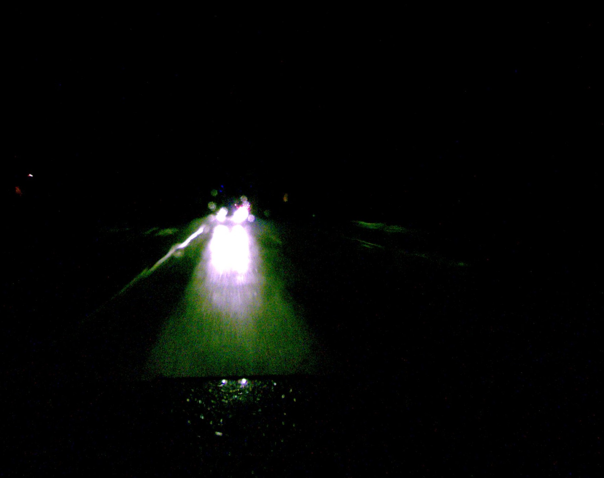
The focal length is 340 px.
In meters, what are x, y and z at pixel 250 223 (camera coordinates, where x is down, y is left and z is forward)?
(-1.16, 3.94, 26.09)

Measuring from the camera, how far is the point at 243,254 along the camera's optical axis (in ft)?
36.0

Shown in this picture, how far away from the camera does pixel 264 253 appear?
11240 millimetres

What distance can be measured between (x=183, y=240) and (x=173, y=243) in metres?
1.05

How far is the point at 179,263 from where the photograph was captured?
30.2ft

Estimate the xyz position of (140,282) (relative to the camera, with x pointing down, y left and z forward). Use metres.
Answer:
(0.93, 3.33, 6.59)

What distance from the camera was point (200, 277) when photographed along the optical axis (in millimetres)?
7494

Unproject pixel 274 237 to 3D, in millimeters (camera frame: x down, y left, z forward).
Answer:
(-69, 1321, 16314)

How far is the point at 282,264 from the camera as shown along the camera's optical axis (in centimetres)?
921

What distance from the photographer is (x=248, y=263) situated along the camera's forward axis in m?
9.45

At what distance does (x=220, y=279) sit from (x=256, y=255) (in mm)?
3588

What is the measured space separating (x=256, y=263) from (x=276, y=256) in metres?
1.29

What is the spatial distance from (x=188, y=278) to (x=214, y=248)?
513 cm

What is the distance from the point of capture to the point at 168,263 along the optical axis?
9262 millimetres

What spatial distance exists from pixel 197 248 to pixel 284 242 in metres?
3.65

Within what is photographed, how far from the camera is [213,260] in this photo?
9.81 metres

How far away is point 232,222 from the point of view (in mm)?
27413

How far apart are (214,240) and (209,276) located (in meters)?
7.98
